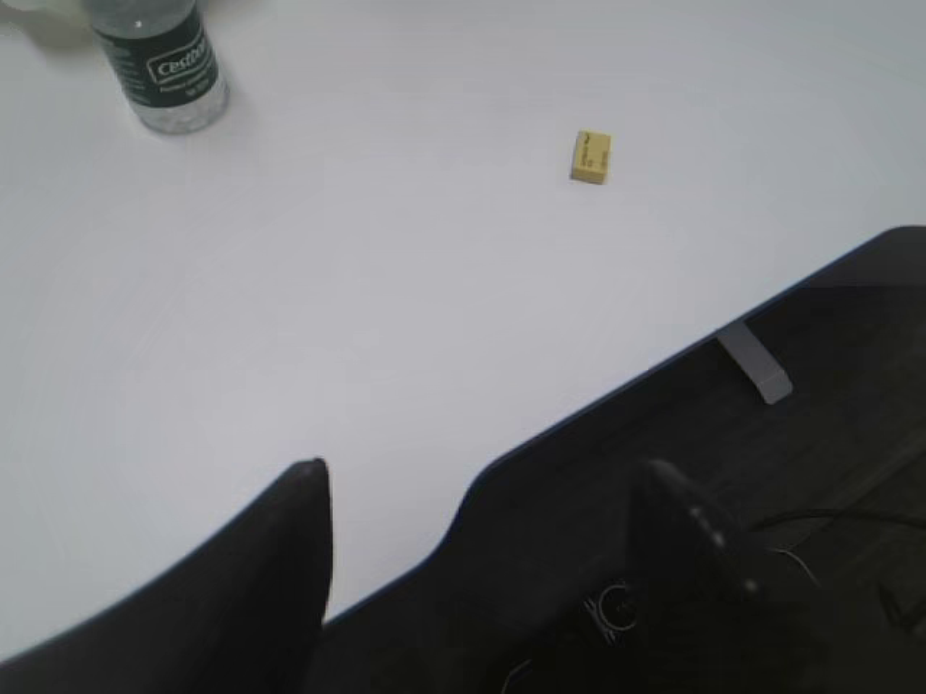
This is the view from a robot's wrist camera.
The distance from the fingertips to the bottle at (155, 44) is 36 centimeters.
